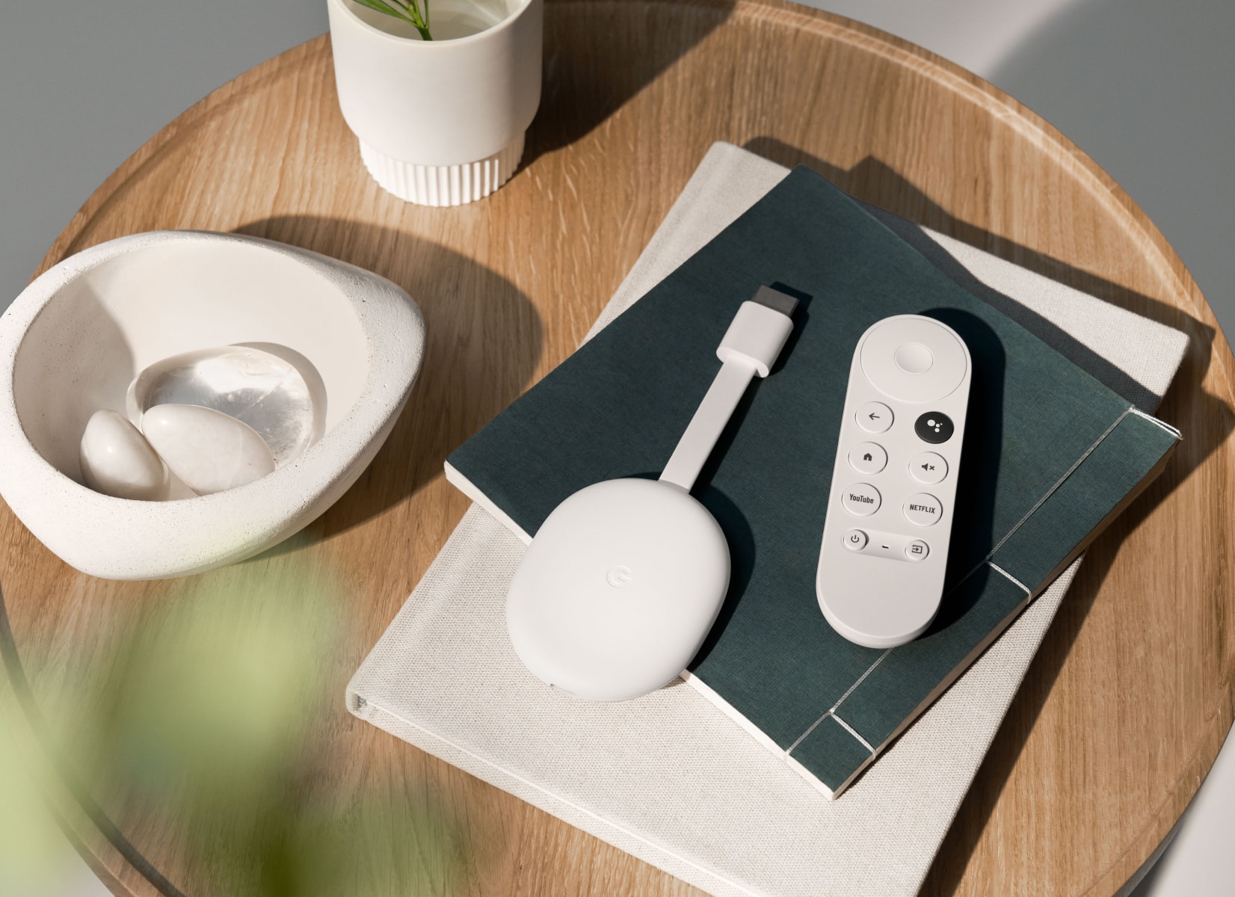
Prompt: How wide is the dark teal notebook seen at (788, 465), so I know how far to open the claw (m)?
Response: 0.179 meters

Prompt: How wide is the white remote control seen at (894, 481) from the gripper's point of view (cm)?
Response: 4.1 centimeters

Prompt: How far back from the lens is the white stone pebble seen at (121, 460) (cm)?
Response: 57.6 centimeters

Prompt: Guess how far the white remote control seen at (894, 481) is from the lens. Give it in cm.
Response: 59.0 centimeters

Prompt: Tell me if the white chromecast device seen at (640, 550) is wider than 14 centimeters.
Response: no

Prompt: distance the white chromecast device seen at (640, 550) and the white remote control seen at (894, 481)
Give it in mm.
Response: 91 millimeters

